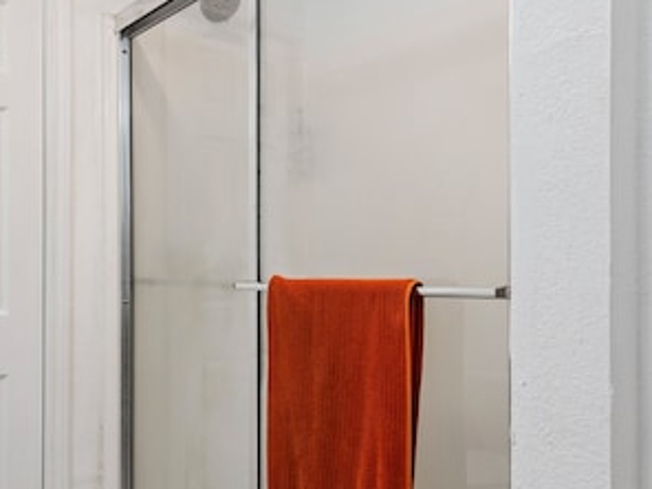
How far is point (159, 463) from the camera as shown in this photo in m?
1.89

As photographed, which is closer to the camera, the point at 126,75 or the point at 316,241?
the point at 316,241

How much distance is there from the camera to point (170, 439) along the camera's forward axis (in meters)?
1.85

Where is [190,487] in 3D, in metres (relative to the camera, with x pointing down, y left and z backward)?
(0.65, 0.37, -1.77)

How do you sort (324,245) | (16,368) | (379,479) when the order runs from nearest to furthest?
(379,479) < (324,245) < (16,368)

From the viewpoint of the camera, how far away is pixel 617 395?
0.73 m

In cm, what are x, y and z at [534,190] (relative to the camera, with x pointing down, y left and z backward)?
(-6, -23, -81)

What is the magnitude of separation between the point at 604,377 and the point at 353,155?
2.36ft

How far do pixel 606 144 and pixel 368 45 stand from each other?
682 mm

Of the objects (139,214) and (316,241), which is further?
(139,214)

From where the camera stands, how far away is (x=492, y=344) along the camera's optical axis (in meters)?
1.12

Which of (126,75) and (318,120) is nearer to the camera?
(318,120)

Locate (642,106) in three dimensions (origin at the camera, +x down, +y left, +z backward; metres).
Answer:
(-0.14, -0.32, -0.75)

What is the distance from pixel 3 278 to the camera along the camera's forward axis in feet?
6.03

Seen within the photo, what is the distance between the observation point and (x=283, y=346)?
1.33m

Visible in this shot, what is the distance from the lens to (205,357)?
68.2 inches

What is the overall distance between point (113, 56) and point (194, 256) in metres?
0.72

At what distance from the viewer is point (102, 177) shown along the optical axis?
6.57 ft

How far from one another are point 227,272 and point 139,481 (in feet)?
2.51

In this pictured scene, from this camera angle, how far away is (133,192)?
201 centimetres

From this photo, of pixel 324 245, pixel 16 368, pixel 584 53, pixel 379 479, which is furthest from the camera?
pixel 16 368

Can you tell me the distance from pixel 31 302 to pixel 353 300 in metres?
1.13

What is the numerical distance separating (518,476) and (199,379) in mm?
1098
